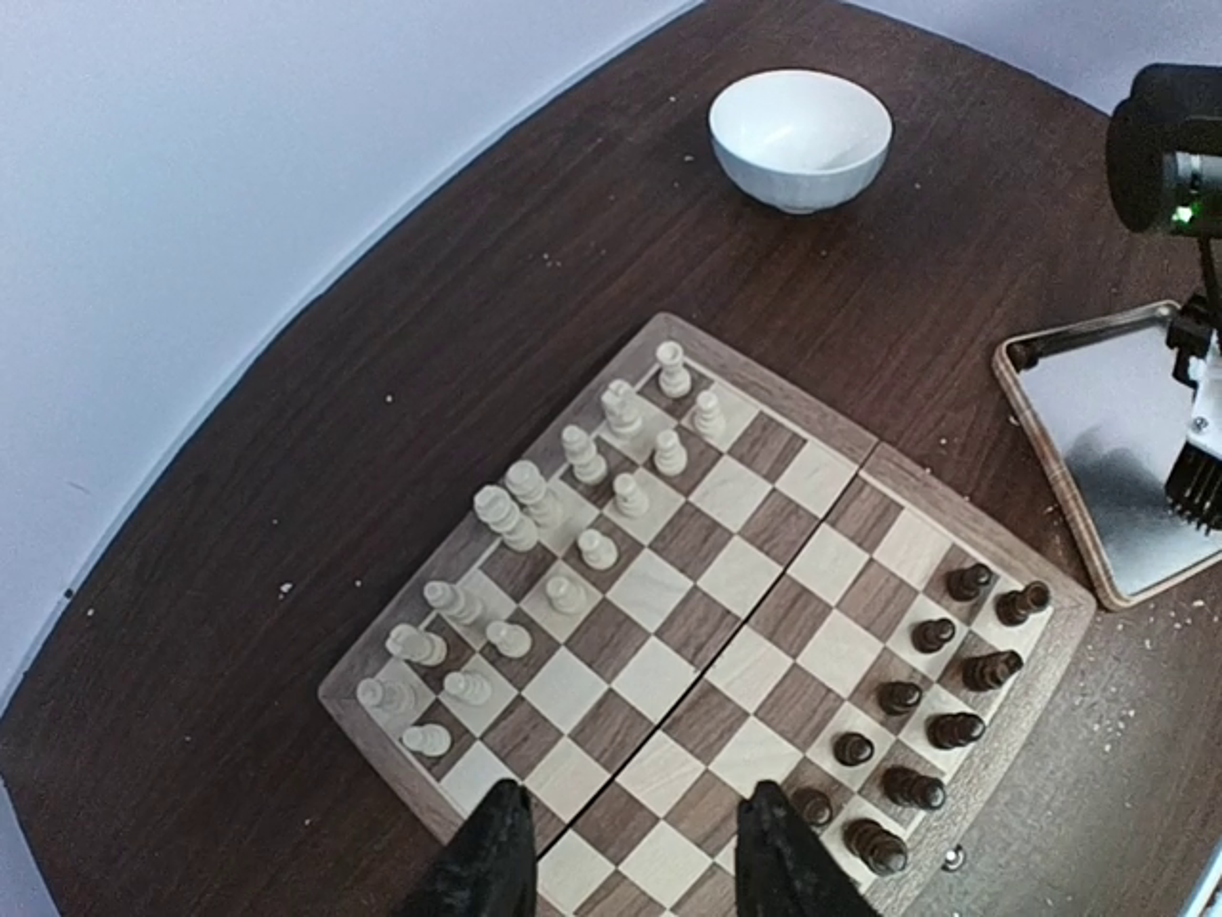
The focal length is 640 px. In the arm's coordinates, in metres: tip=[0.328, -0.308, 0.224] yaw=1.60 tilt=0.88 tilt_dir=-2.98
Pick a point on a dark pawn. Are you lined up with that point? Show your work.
Dark pawn: at (986, 673)
Going straight down, the gripper lands at: (701, 782)
Gap right in the image ≈ 0.123 m
Gap up in the image ≈ 0.035 m
Image right, in the arm's axes = (cos(yaw), sin(yaw)) = (cos(1.60), sin(1.60)) = (-0.029, 1.000)
Image up, in the arm's axes = (-sin(yaw), cos(yaw)) = (-1.000, -0.029)
Move = gap right × image right + gap up × image up = 0.123 × (-0.029, 1.000) + 0.035 × (-1.000, -0.029) = (-0.039, 0.122) m
Target = tip + move = (0.328, -0.308) + (-0.039, 0.122) = (0.289, -0.186) m
Length of the move = √((-0.039)² + 0.122²) = 0.128 m
Lined up (within 0.02 m)? 0.128 ≥ 0.02, so no
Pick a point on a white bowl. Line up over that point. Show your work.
White bowl: at (799, 134)
Going straight down, the gripper lands at: (701, 782)
Gap right in the image ≈ 0.090 m
Gap up in the image ≈ 0.404 m
Image right, in the arm's axes = (cos(yaw), sin(yaw)) = (cos(1.60), sin(1.60)) = (-0.029, 1.000)
Image up, in the arm's axes = (-sin(yaw), cos(yaw)) = (-1.000, -0.029)
Move = gap right × image right + gap up × image up = 0.090 × (-0.029, 1.000) + 0.404 × (-1.000, -0.029) = (-0.407, 0.078) m
Target = tip + move = (0.328, -0.308) + (-0.407, 0.078) = (-0.079, -0.230) m
Length of the move = √((-0.407)² + 0.078²) = 0.414 m
Already lined up (within 0.02 m)? 0.414 ≥ 0.02, so no
